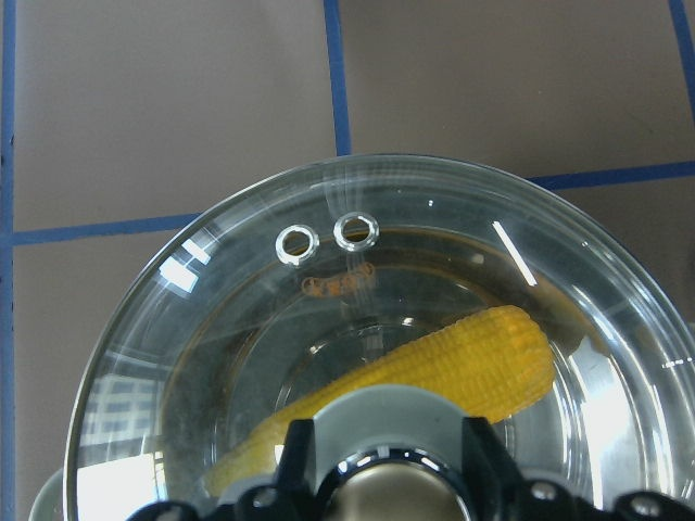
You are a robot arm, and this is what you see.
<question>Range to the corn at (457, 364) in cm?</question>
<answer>23.3 cm</answer>
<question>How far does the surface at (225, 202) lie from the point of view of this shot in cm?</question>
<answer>20.7 cm</answer>
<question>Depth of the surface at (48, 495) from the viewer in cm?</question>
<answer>21.0 cm</answer>
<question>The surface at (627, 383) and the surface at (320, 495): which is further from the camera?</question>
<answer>the surface at (627, 383)</answer>
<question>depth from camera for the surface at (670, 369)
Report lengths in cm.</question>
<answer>18.9 cm</answer>
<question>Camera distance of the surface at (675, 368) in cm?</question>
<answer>18.8 cm</answer>
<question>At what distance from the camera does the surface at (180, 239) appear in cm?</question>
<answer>20.9 cm</answer>
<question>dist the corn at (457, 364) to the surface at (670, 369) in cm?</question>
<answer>8.4 cm</answer>
